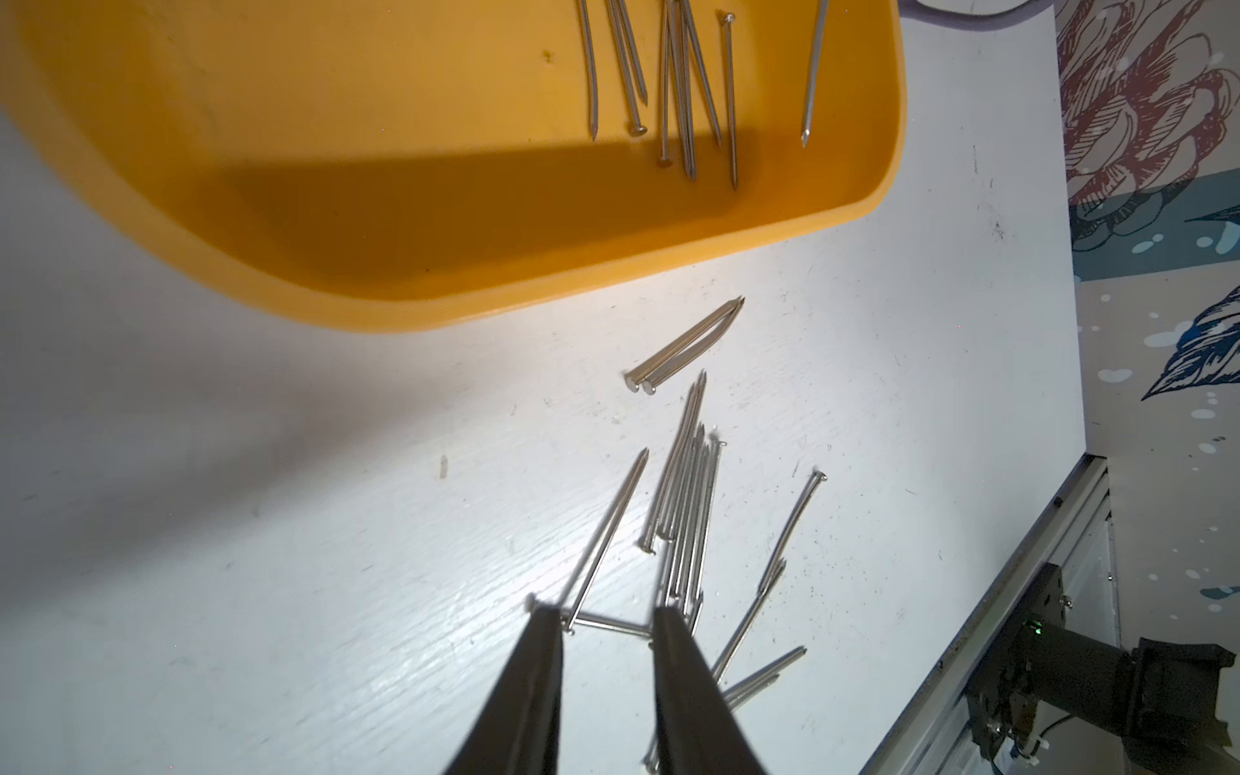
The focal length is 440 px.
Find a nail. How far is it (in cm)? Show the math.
Pixel: (816, 477)
Opposite edges: (758, 588), (820, 472)
Apparent size = √((820 − 758)² + (588 − 472)²) = 132 px
True size ≈ 7.2 cm
Distance = focal length × true size ÷ apparent size = 440 × 7.2 ÷ 132 = 24.0 cm
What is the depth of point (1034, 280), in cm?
42.5
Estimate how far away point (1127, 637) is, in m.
0.60
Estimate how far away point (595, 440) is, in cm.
17.9
